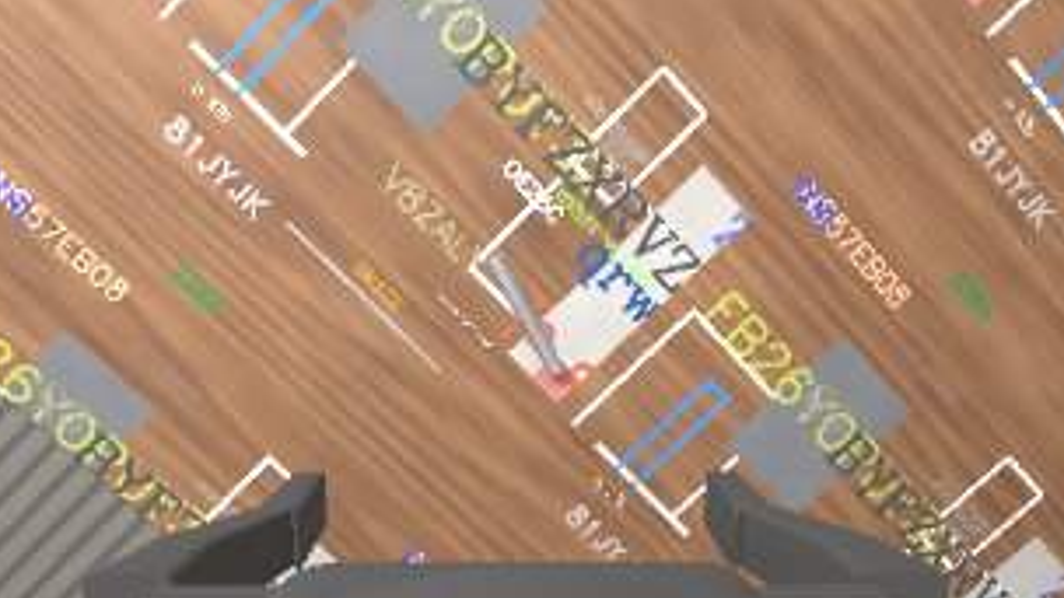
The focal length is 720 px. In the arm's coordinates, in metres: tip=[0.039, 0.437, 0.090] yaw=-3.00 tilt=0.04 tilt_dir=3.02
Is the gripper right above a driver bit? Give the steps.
Driver bit: pixel (526, 316)
Spot straight below the gripper: (505, 392)
Offset right in the image ~ 0.007 m
Offset up in the image ~ 0.028 m
Image right, in the arm's axes = (cos(yaw), sin(yaw)) = (cos(-3.00), sin(-3.00)) = (-0.990, -0.141)
Image up, in the arm's axes = (-sin(yaw), cos(yaw)) = (0.141, -0.990)
Move = offset right * image right + offset up * image up = 0.007 * (-0.990, -0.141) + 0.028 * (0.141, -0.990) = (-0.003, -0.029) m
Goal = tip + move = (0.039, 0.437) + (-0.003, -0.029) = (0.036, 0.408) m
Distance to move = sqrt((-0.003)**2 + (-0.029)**2) = 0.029 m
Lined up (within 0.02 m)? 0.029 >= 0.02, so no
